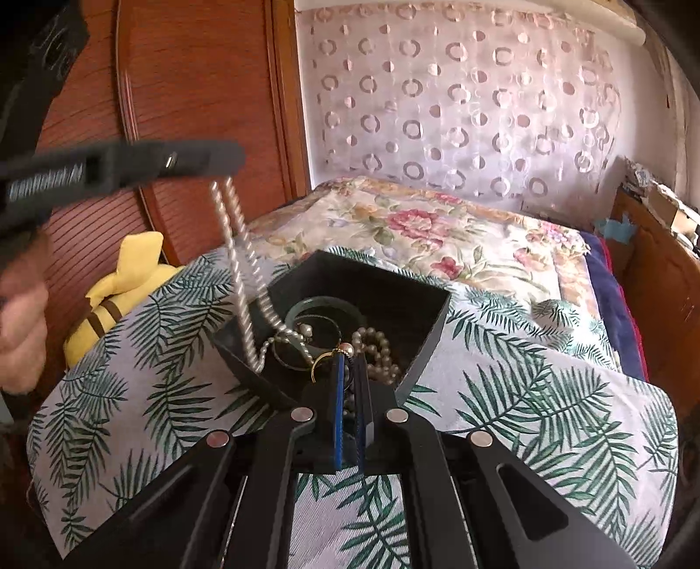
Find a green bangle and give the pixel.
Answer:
(326, 303)

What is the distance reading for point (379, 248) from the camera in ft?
2.815

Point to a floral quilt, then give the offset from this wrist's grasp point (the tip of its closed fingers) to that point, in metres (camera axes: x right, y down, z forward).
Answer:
(416, 228), offset (0.250, -0.287, 0.838)

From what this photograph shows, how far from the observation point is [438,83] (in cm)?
130.9

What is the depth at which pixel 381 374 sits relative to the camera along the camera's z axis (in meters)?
0.179

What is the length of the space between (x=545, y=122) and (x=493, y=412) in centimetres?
193.2

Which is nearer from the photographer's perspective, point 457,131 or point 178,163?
point 178,163

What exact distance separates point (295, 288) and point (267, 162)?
3.544ft

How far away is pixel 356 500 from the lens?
0.132 m

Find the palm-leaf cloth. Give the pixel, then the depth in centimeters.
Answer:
(547, 394), 16.6 centimeters

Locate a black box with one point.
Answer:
(438,307)

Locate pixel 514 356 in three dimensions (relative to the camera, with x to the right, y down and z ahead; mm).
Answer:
(145, 54, 200)

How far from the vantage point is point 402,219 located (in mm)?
1030

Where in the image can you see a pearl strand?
(253, 262)

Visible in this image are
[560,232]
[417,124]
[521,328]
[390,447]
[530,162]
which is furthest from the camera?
[417,124]

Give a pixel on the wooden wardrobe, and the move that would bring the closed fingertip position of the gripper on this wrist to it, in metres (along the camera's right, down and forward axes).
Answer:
[197, 88], offset (-0.529, -0.756, 0.484)

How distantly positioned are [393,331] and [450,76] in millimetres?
1896

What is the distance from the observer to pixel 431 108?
4.774 feet

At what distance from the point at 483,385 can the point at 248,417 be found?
18.3cm

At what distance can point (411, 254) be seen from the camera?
81.9cm

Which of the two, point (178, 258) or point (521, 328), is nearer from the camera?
point (521, 328)

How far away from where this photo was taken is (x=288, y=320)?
0.755 feet

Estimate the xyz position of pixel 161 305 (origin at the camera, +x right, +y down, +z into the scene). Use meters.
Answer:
(-0.246, 0.013, 0.292)
